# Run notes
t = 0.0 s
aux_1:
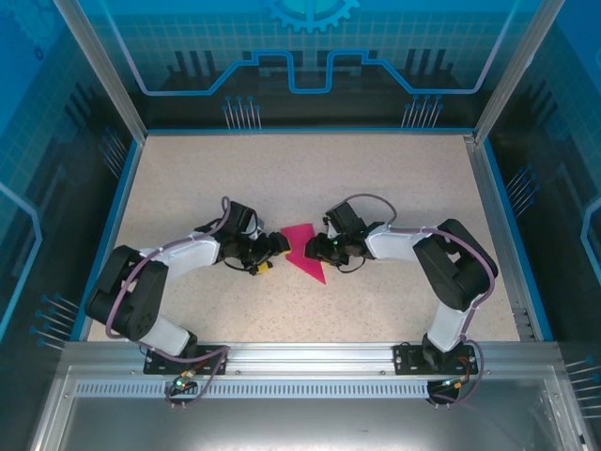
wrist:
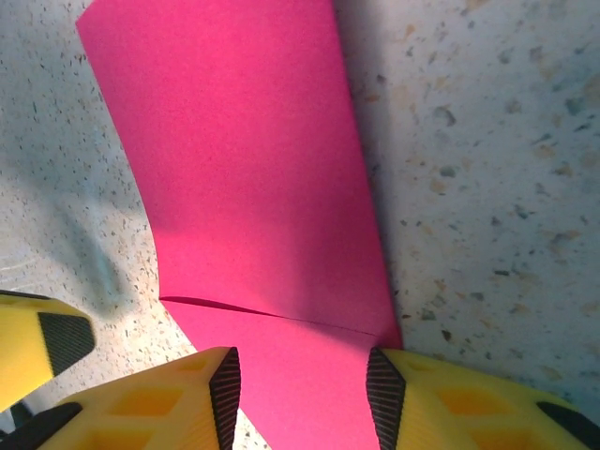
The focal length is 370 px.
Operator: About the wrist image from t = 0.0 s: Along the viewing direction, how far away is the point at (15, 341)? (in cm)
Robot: 15.2 cm
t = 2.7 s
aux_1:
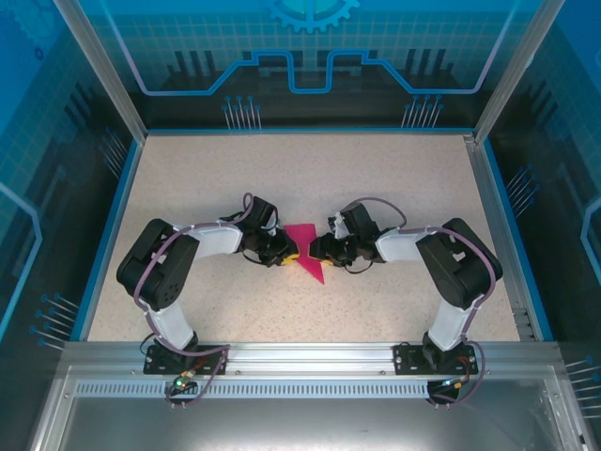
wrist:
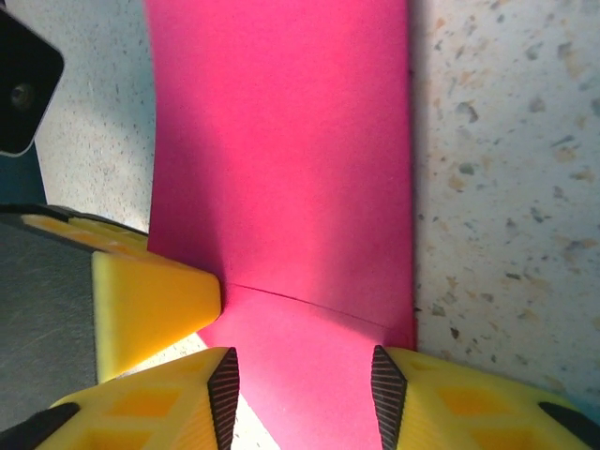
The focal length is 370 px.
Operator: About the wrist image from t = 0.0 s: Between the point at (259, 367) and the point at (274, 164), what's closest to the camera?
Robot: the point at (274, 164)
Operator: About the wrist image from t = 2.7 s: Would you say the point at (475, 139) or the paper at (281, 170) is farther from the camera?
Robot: the paper at (281, 170)
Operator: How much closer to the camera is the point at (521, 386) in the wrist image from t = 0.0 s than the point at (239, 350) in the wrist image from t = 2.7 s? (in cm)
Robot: 5.9 cm
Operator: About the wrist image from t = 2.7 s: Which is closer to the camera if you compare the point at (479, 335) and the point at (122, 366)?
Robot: the point at (479, 335)
